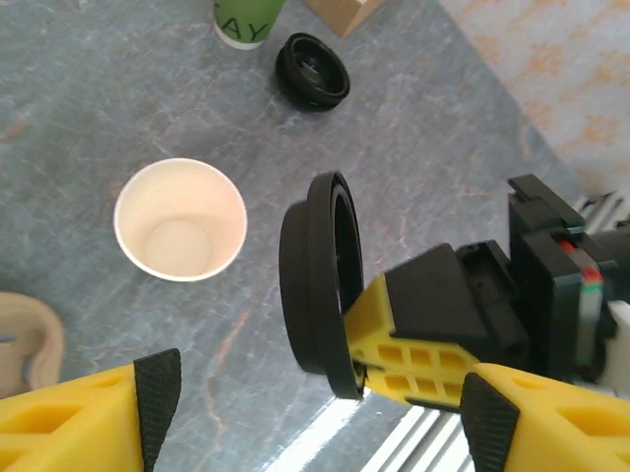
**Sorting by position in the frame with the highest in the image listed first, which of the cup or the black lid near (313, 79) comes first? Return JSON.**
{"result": "the black lid"}

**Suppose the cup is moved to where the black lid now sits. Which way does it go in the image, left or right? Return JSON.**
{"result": "right"}

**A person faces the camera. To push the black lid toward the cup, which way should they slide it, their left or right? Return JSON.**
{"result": "right"}

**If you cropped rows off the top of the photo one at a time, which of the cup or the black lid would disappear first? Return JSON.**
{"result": "the black lid"}

